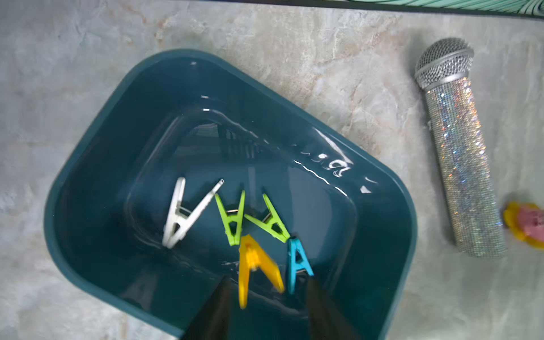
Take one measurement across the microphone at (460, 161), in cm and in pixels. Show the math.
Actual size ~ 22.9 cm
Endpoints: (440, 40), (476, 256)
Size in the image = sqrt((476 - 440)**2 + (256 - 40)**2) = 219 px
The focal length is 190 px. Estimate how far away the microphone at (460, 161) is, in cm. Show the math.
Distance = focal length * actual size / size in the image = 190 * 22.9 / 219 = 19.9 cm
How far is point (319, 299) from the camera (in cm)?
7.6
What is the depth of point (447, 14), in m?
0.26
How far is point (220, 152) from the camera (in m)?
0.19
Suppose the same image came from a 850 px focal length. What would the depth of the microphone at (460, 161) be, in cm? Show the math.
Distance = focal length * actual size / size in the image = 850 * 22.9 / 219 = 88.9 cm
